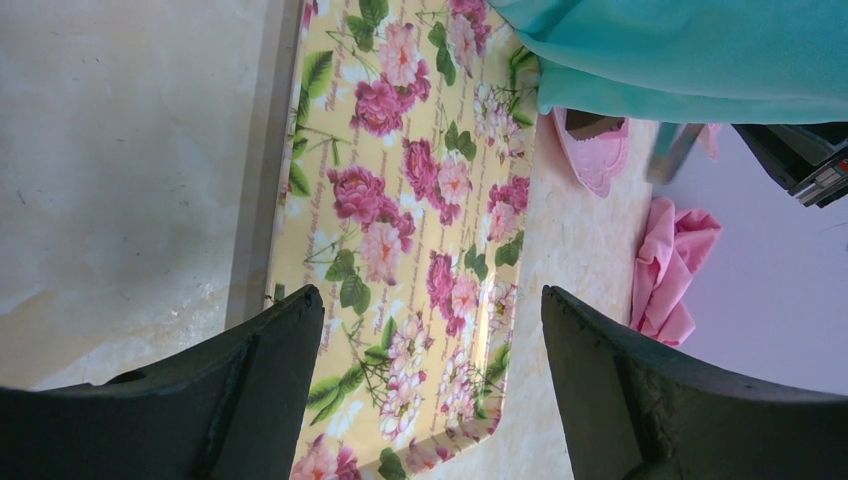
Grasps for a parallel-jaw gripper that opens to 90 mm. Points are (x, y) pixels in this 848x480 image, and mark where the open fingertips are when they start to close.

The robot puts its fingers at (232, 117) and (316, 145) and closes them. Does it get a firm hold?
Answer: Yes

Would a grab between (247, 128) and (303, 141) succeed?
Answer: Yes

